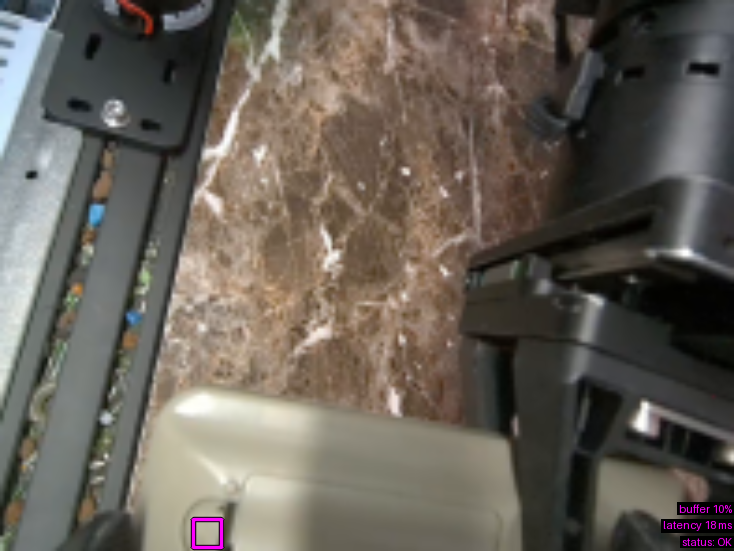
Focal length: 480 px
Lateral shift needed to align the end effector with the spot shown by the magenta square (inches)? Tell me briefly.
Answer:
1.2 inches left.
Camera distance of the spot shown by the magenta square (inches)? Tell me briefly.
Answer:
Looks like 3.8 inches.
